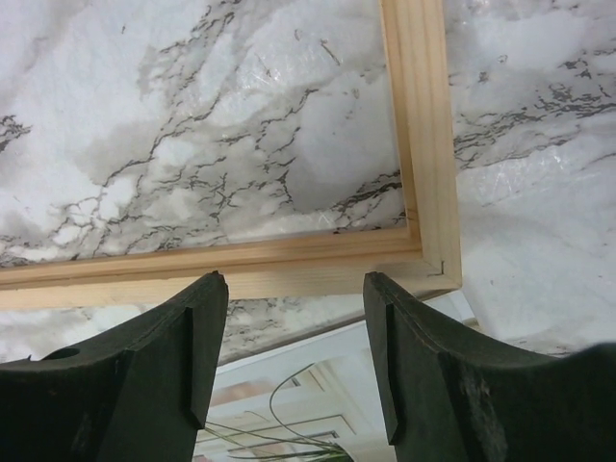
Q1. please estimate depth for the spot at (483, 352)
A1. ~7.1cm.

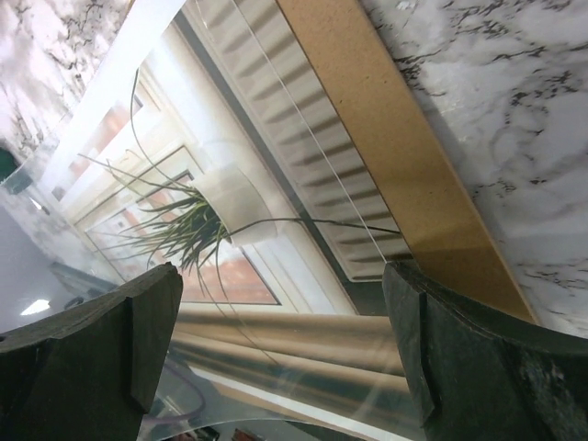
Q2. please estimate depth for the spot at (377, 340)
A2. ~18.9cm.

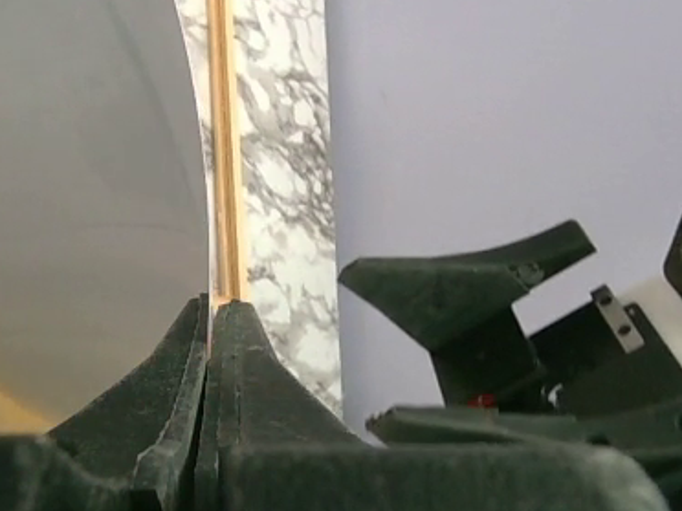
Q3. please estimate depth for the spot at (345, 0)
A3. ~106.3cm.

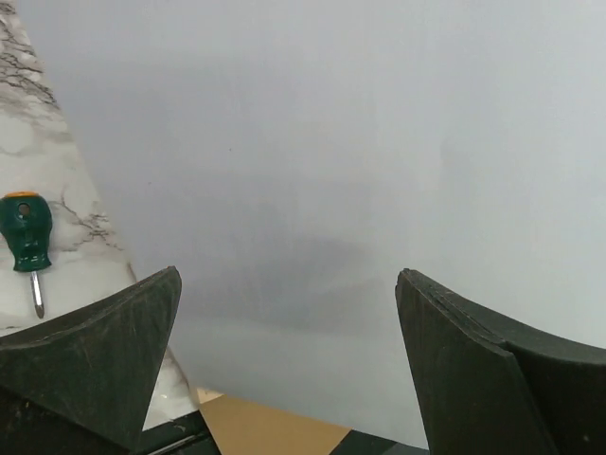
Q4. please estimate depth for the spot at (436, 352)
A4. ~10.5cm.

